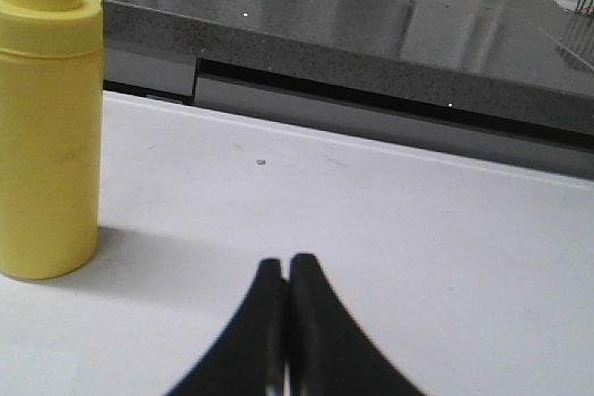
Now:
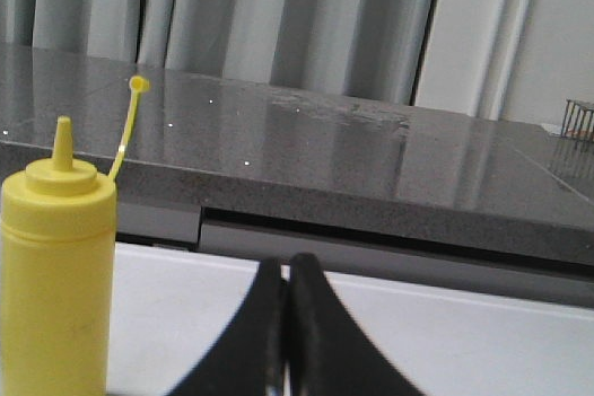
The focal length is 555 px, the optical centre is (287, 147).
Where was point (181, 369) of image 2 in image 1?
[174, 210]
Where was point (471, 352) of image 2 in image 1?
[464, 211]
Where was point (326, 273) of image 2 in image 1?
[324, 133]
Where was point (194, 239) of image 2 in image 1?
[189, 92]
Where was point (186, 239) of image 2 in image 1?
[181, 92]
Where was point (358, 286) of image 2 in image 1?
[355, 146]
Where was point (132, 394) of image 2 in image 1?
[125, 228]
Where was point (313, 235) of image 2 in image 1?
[312, 94]
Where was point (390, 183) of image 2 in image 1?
[396, 44]
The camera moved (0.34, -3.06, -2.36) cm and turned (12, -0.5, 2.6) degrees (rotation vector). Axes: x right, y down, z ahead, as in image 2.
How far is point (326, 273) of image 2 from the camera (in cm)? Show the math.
In image 1: (324, 133)
Lens distortion: small
Without the rotation = (324, 133) rotated by (-12, 0.5, -2.6) degrees = (332, 249)
Shift in y = 249 - 273 = -24 px
Pixels from centre = 249 - 147 = 102 px
Depth = (focal length · move down - pixels from centre · move ahead) / shift = (555 · (-3.06) - 102 · (-2.36)) / (-24) = (-1698.3 - (-240.72)) / (-24) = -1457.58 / (-24) = 60.7 cm
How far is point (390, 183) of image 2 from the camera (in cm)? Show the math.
In image 1: (396, 44)
Lens distortion: small
Without the rotation = (396, 44) rotated by (-12, 0.5, -2.6) degrees = (397, 156)
Shift in y = 156 - 183 = -27 px
Pixels from centre = 156 - 147 = 9 px
Depth = (focal length · move down - pixels from centre · move ahead) / shift = (555 · (-3.06) - 9 · (-2.36)) / (-27) = (-1698.3 - (-21.24)) / (-27) = -1677.06 / (-27) = 62.1 cm
